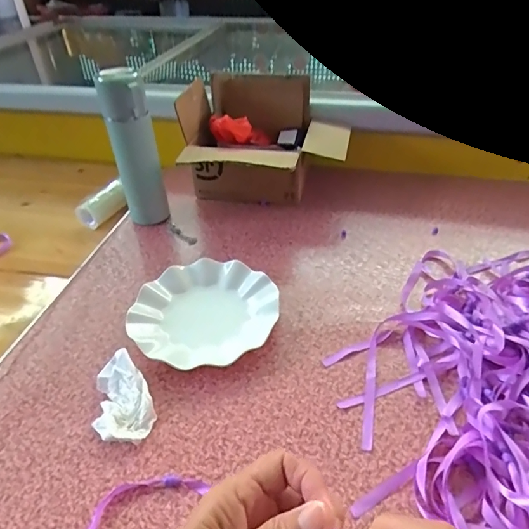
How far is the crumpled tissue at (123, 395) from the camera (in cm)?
45.5
